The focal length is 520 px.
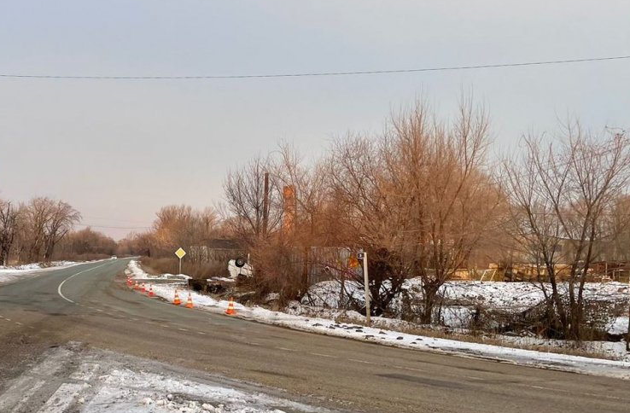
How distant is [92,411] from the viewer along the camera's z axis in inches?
244

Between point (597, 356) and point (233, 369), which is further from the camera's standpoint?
point (597, 356)

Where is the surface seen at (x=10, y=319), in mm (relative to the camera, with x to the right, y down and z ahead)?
(-9079, 3376, 15752)

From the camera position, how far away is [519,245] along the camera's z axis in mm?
18144

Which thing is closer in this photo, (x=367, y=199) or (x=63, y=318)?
(x=63, y=318)

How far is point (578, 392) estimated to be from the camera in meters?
8.84

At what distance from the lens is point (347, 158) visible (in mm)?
21962

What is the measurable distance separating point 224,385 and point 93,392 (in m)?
1.87

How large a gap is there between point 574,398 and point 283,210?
766 inches

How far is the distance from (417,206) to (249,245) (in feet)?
38.9

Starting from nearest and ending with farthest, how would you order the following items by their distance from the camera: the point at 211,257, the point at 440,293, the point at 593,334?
the point at 593,334, the point at 440,293, the point at 211,257

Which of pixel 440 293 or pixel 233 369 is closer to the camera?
pixel 233 369

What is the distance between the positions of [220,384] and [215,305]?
16.2m

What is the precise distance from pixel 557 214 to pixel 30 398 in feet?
52.6

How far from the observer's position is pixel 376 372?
387 inches

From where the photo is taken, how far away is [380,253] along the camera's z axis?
2099cm

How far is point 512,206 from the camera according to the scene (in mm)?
18188

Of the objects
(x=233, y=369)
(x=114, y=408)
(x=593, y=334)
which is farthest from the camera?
(x=593, y=334)

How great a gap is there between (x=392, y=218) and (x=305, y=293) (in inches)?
279

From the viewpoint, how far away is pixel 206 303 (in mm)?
24845

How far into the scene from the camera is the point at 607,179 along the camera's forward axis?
55.2 feet

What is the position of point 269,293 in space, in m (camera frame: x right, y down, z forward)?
(-2.35, 4.51, 27.02)

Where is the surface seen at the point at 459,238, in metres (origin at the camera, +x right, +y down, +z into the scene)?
(5.32, 1.18, 19.20)
